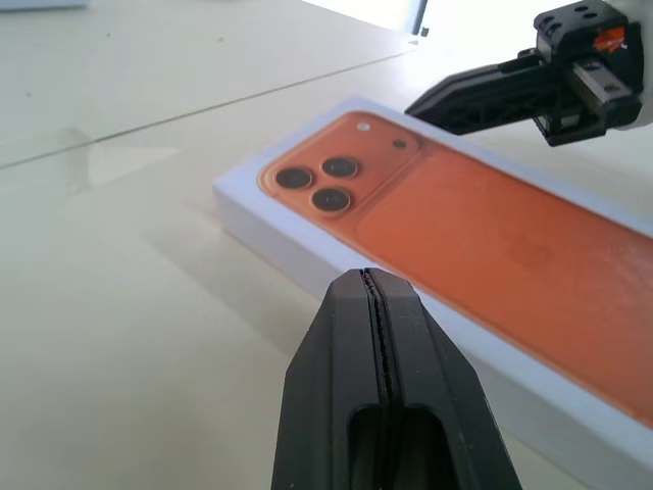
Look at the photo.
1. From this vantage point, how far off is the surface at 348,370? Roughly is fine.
roughly 6 cm
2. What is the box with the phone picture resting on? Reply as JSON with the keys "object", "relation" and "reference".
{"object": "phone box", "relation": "on", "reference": "pale tabletop"}
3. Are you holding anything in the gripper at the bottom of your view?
No, nothing
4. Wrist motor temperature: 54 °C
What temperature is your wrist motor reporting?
54 °C
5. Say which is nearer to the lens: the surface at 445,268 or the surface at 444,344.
the surface at 444,344
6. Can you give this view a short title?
Two Grippers and an Orange Phone Box
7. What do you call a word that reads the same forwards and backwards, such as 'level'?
A word like that is called a palindrome.
